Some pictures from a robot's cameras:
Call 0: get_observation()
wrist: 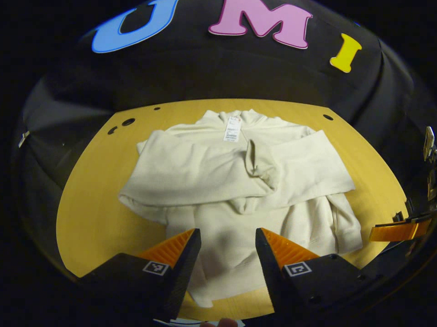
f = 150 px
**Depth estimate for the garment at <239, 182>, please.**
23.6 cm.

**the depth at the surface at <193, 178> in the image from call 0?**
26.5 cm.

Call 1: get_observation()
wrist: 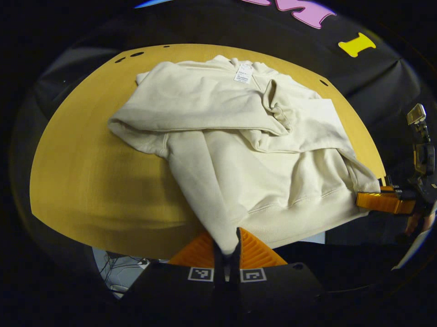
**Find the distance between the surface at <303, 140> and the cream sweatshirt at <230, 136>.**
13.7 cm.

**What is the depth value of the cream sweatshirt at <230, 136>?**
19.4 cm.

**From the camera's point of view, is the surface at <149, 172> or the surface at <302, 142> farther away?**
The surface at <302, 142>.

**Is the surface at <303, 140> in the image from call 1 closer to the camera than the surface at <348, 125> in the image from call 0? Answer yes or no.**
Yes.

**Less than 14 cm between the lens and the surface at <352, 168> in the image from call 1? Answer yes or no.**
No.

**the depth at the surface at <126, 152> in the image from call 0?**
35.0 cm.

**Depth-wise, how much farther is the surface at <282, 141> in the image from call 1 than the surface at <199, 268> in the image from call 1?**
14.6 cm.

